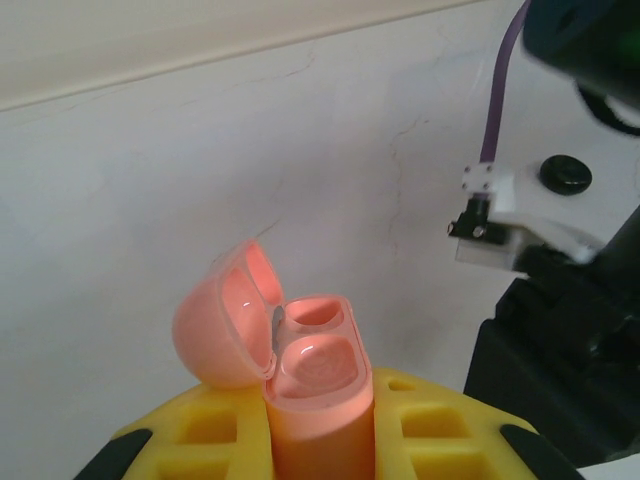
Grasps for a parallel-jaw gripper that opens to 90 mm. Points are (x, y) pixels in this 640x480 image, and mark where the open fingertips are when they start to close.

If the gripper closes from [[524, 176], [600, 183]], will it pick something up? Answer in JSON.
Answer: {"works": true}

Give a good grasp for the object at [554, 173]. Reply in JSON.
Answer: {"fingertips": [[530, 162], [594, 196]]}

